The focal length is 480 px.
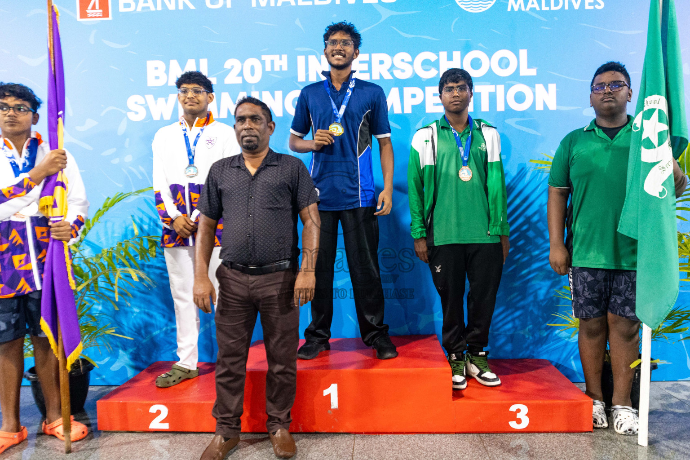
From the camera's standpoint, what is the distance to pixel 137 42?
11.7 feet

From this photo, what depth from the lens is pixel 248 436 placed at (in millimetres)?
2674

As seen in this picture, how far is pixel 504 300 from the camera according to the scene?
3541 mm

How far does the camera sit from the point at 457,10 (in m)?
3.44

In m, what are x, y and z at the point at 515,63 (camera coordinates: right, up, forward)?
(1.24, 1.21, 3.45)

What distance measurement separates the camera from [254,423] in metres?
2.71

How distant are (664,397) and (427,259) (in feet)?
6.13

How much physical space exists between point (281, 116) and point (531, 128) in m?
1.84

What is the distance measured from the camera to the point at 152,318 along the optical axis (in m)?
3.63

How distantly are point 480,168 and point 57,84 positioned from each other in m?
2.41

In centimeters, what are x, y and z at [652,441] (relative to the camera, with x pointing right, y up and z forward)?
(165, -113, 255)

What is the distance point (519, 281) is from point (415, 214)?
1182 mm

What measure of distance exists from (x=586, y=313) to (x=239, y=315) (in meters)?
1.91

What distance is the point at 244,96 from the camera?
3.55 meters

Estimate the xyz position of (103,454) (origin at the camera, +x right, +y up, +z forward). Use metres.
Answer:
(-1.28, -1.20, 2.53)

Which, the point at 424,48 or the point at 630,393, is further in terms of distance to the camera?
the point at 424,48

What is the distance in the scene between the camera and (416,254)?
3143 mm

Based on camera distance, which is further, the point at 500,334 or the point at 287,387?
the point at 500,334

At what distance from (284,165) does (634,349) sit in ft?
7.13

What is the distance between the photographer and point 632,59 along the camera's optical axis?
340cm

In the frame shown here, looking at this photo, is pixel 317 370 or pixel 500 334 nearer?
pixel 317 370

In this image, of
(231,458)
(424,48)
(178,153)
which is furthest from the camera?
(424,48)

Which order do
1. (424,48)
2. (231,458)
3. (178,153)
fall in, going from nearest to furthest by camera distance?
(231,458) → (178,153) → (424,48)
